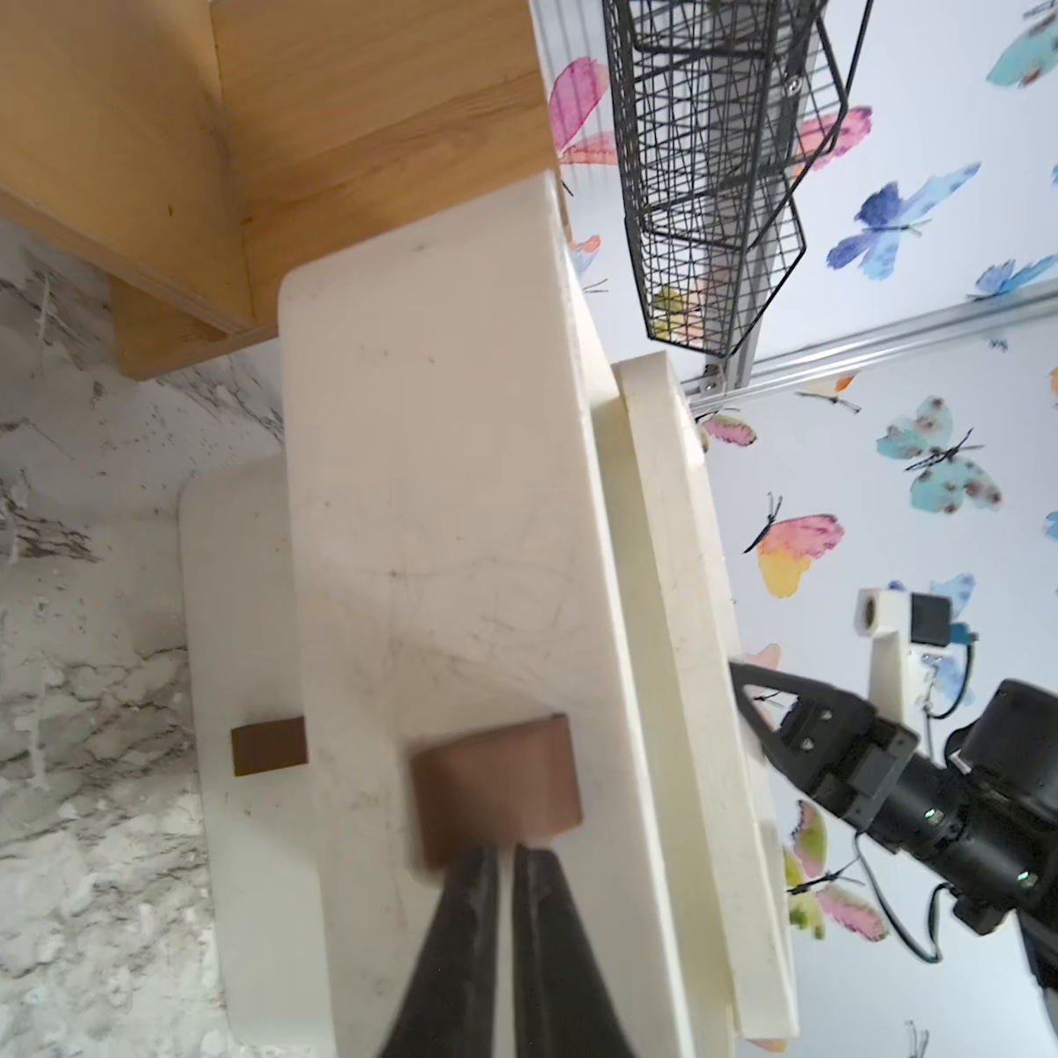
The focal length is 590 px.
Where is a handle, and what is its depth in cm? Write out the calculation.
Location: (497, 791)
Edges: (415, 811), (576, 773)
Size in pixels = √((576 − 415)² + (811 − 773)²) = 165 px
Real size ≈ 2.8 cm
Depth = focal length × real size ÷ size in pixels = 590 × 2.8 ÷ 165 = 10.0 cm
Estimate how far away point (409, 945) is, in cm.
11.4
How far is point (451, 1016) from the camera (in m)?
0.062
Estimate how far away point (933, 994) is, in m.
0.601
